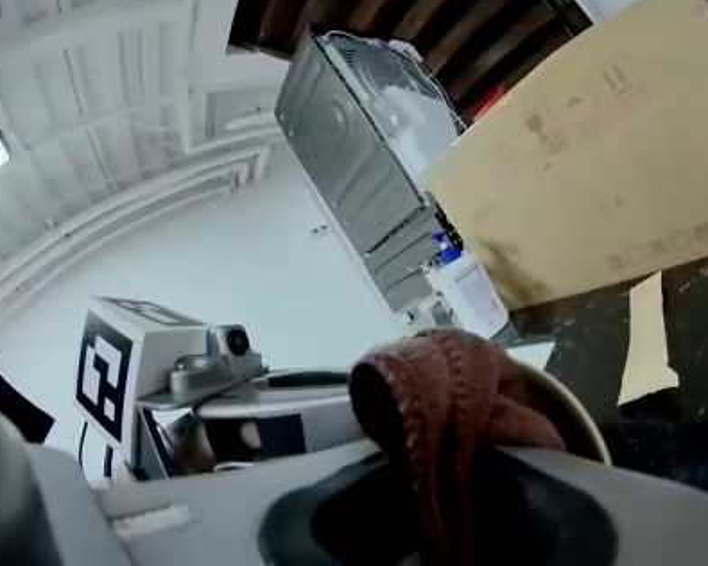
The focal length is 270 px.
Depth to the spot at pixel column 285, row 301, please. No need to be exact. Looking through the camera, the spot at pixel column 285, row 301 is about 8 ft away.
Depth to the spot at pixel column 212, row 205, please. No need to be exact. Looking through the camera, the spot at pixel column 212, row 205 is about 8 ft away.
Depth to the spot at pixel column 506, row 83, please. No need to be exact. Looking through the camera, the spot at pixel column 506, row 83 is about 5 ft away.
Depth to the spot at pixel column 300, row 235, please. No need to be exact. Looking through the camera, the spot at pixel column 300, row 235 is about 9 ft away.
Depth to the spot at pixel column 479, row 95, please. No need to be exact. Looking through the camera, the spot at pixel column 479, row 95 is about 6 ft away.
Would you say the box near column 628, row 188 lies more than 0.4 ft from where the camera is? Yep.
